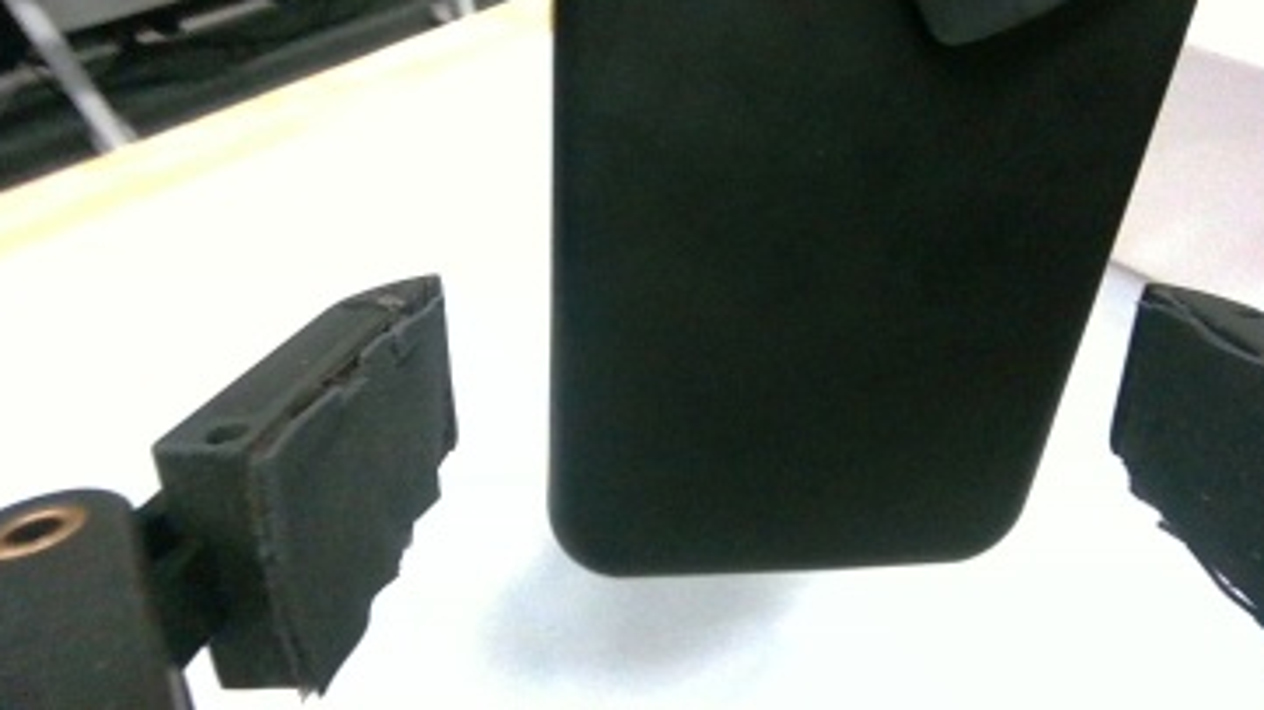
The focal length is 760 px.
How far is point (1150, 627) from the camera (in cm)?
19.9
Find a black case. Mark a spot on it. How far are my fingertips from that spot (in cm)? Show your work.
Where the fingertips would meet: at (779, 341), depth ≈ 11.4 cm
Black case: at (852, 141), depth ≈ 9.1 cm
Forward = object depth − fingertip depth = 9.1 − 11.4 = -2.3 cm
Right of the fingertips ≈ 0.7 cm
Down from the fingertips ≈ -2.5 cm
Total distance = √(forward² + right² + down²) = √((-2.3)² + 0.7² + (-2.5)²) = 3.5 cm
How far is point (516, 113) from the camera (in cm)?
38.3
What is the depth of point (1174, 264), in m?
0.274
